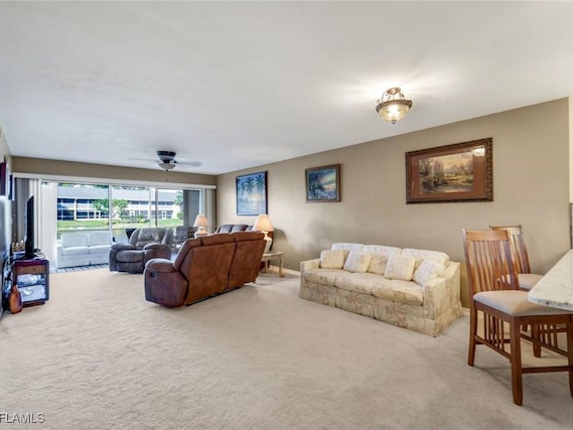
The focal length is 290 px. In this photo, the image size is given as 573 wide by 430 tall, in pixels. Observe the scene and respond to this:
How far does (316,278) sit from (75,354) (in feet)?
8.83

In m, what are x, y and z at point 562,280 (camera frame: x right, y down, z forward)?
(1.45, 0.34, 1.44)

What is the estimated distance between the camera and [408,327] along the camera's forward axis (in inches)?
119

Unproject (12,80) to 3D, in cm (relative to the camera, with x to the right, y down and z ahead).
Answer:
(-241, -119, 262)

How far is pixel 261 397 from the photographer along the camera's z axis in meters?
1.98

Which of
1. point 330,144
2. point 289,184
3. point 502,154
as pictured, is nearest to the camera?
point 502,154

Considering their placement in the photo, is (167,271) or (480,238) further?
(167,271)

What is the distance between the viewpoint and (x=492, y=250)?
2.39 m

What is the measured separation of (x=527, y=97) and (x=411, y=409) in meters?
3.14

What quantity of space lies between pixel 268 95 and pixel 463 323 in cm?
329

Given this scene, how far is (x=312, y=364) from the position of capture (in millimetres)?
2382

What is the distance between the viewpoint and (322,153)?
538cm

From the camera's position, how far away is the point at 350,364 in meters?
2.37

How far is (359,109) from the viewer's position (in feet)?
10.7

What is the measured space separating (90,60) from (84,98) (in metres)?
0.90

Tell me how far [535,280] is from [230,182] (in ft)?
22.4

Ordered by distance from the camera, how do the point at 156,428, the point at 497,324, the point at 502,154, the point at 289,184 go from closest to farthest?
the point at 156,428 → the point at 497,324 → the point at 502,154 → the point at 289,184

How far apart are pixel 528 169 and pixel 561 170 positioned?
0.27m

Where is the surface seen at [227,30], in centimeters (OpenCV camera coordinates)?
(-39, -122, 191)

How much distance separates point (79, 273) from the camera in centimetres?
616

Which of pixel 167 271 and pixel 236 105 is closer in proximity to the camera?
pixel 236 105

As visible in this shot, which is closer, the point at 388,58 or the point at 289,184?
the point at 388,58

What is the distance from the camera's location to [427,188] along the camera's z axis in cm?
387
